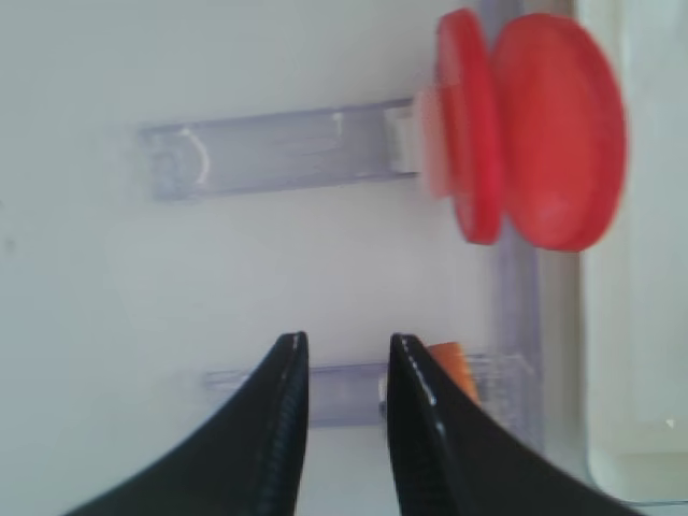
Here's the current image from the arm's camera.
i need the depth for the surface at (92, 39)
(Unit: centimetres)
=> approx. 22.9 centimetres
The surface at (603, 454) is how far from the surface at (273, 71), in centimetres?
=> approx. 24.7 centimetres
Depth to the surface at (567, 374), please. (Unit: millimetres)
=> approx. 257 millimetres
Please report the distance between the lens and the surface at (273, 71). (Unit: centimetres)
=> approx. 22.9 centimetres
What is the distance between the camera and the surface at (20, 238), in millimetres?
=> approx. 255 millimetres
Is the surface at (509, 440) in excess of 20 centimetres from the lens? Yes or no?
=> no
